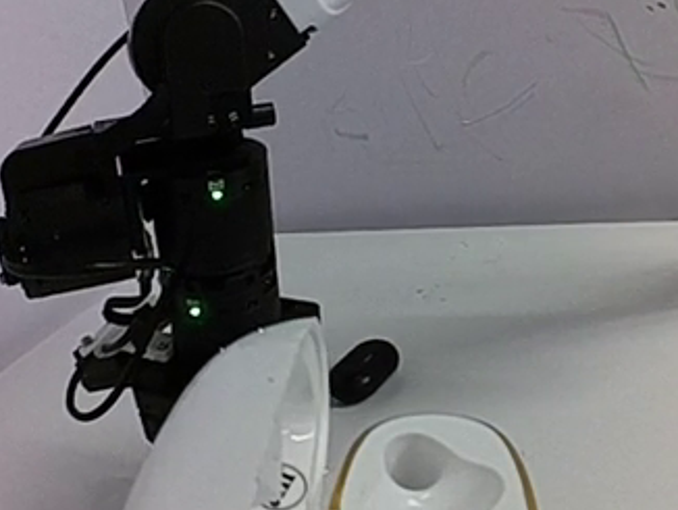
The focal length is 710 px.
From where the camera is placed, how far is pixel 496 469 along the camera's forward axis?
0.077 metres

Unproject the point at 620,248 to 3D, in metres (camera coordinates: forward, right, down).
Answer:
(0.648, 0.272, -0.005)

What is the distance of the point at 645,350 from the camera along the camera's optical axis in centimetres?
47.7

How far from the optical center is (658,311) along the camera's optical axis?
1.717 feet

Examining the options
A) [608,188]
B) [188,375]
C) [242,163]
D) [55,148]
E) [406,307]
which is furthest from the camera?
[608,188]

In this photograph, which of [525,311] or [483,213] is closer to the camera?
[525,311]

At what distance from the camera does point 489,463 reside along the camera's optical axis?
0.078 metres

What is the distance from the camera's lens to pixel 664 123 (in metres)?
0.686

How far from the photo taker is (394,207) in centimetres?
86.8

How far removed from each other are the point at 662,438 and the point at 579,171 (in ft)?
1.385

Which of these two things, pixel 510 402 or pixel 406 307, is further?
pixel 406 307

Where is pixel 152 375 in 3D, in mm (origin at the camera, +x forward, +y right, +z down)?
(335, -91, 58)

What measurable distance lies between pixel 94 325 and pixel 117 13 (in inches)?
17.07

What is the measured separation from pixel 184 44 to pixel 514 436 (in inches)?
12.13

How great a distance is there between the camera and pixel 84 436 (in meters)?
0.545

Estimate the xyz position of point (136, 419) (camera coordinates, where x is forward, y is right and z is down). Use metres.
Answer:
(0.554, -0.167, 0.133)

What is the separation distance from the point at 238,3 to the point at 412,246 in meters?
0.514

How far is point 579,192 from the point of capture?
758 millimetres

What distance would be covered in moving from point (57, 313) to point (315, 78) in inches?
16.68

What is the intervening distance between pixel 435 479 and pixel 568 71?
0.707 meters

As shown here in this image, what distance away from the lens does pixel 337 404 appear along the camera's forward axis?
514mm

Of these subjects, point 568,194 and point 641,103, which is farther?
point 568,194

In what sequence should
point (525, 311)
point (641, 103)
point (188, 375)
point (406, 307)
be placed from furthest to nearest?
point (641, 103)
point (406, 307)
point (525, 311)
point (188, 375)
